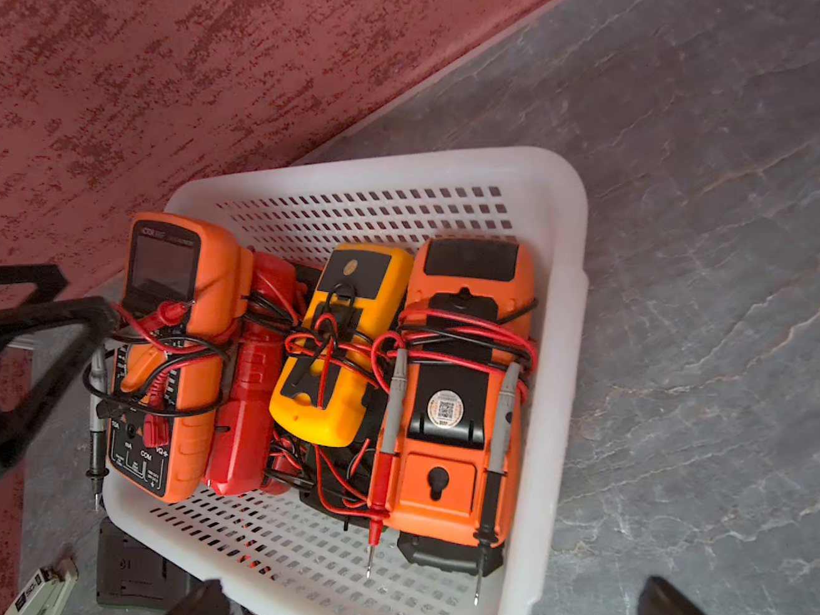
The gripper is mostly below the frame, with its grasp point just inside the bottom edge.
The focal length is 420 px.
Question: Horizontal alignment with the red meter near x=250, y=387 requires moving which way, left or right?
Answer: left

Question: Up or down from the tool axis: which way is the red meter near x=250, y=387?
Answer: Down.

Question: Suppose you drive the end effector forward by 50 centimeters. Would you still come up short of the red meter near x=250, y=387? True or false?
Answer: False.

